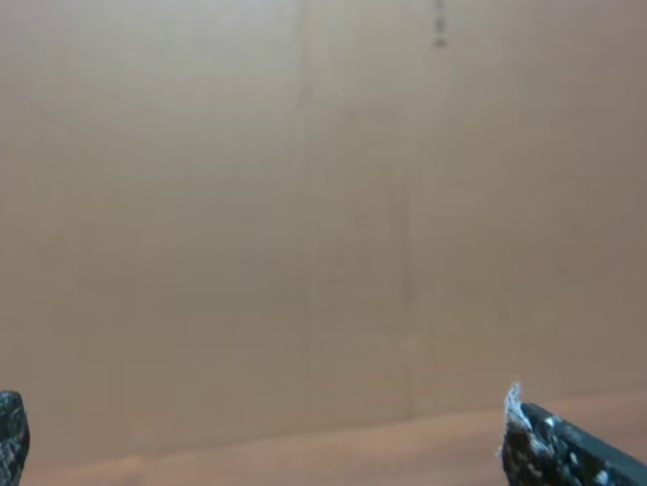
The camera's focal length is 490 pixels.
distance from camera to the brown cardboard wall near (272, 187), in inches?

About 24.9 inches

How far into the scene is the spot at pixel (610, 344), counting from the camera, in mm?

About 790 millimeters

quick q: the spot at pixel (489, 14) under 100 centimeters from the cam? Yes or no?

Yes

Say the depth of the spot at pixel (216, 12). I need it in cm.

About 59.8 centimeters

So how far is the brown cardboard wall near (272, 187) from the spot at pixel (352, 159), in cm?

About 11.4 centimeters

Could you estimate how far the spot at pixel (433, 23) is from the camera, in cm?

About 67.5 centimeters

